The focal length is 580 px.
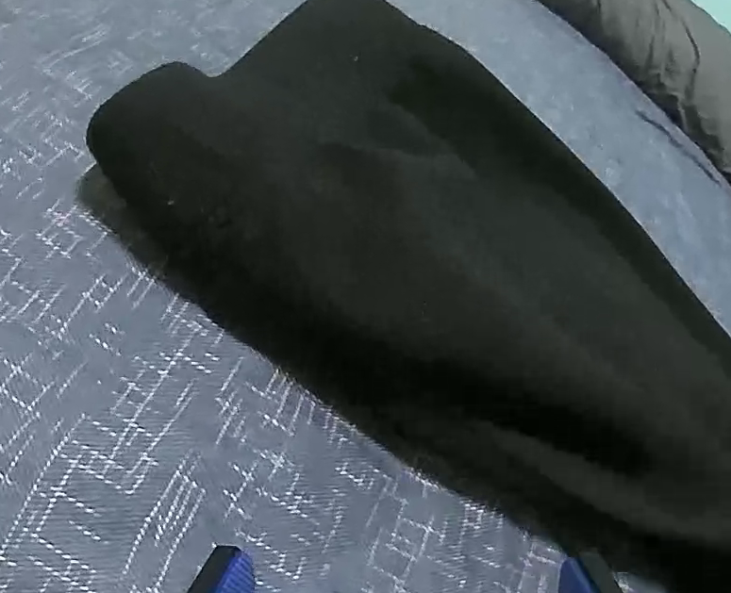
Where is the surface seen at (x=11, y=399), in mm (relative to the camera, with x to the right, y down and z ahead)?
(-91, 22, 127)

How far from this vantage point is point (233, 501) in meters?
0.147

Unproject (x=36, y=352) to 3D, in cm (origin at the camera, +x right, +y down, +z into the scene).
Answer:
(-8.9, 1.1, 13.9)

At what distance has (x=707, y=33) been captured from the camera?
774 mm

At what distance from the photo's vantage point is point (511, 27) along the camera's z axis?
22.67 inches

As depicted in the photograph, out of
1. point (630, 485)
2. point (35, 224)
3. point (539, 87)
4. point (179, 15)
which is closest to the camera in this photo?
point (35, 224)

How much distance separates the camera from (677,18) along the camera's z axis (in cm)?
74.1

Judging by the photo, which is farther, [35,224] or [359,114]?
[359,114]

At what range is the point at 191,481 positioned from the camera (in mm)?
144

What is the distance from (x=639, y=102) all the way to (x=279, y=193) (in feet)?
2.377

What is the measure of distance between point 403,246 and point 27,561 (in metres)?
0.134

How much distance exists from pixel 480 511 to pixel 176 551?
10.7cm

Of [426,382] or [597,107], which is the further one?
[597,107]

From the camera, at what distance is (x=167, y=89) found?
0.157 meters

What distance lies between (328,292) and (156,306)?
0.053 meters

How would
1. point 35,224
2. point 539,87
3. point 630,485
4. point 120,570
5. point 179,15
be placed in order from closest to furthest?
point 120,570, point 35,224, point 630,485, point 179,15, point 539,87

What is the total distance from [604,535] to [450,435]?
80 mm

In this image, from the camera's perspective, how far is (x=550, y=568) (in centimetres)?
19.1

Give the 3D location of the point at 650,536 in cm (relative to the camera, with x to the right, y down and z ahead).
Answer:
(11.0, 8.9, 19.0)

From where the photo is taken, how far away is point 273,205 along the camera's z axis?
0.164 meters

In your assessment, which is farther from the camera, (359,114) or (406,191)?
(359,114)

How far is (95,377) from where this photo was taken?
145mm

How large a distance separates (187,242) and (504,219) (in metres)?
0.129
